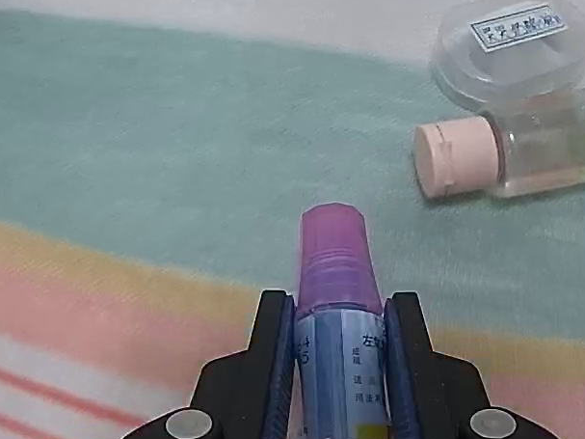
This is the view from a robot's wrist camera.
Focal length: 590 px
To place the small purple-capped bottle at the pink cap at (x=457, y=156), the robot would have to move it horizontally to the right in the image.
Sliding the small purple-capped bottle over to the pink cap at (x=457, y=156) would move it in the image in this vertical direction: up.
